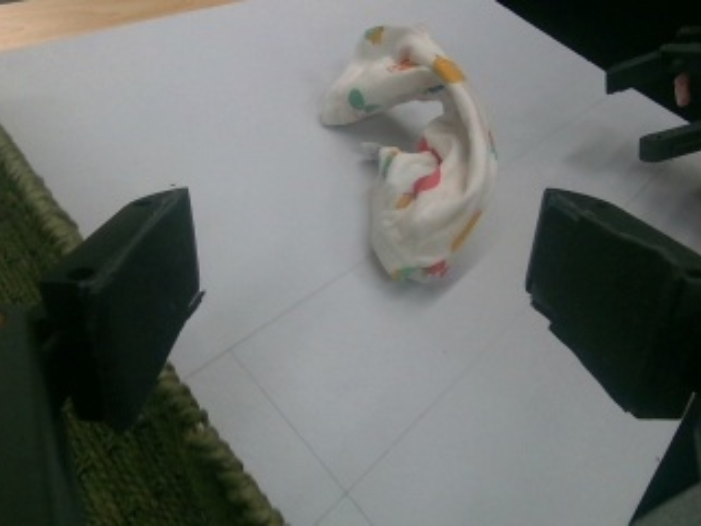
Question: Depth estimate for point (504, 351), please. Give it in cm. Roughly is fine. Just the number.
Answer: 29

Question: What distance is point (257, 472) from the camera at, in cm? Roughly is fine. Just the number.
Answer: 22

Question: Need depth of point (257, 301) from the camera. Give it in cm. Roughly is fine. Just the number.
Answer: 27

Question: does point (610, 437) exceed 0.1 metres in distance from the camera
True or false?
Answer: True

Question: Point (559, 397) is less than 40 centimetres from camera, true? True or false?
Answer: True

